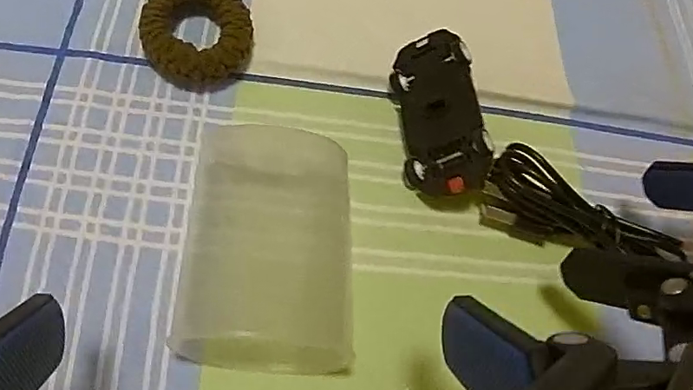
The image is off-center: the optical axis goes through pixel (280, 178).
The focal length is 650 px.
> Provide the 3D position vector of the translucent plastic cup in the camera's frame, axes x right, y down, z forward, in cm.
0.4, 3.9, 21.7
